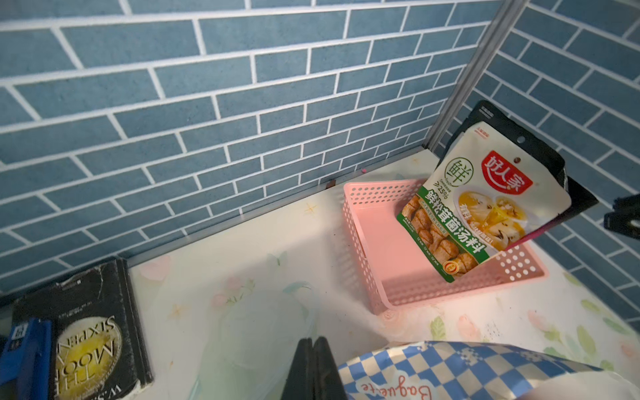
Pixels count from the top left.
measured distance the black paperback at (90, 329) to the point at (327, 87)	531 millimeters
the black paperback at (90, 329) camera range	349 millimeters
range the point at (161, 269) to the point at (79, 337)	135 millimeters
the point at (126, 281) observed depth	398 millimeters
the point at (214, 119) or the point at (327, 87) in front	the point at (214, 119)
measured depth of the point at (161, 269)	428 millimeters
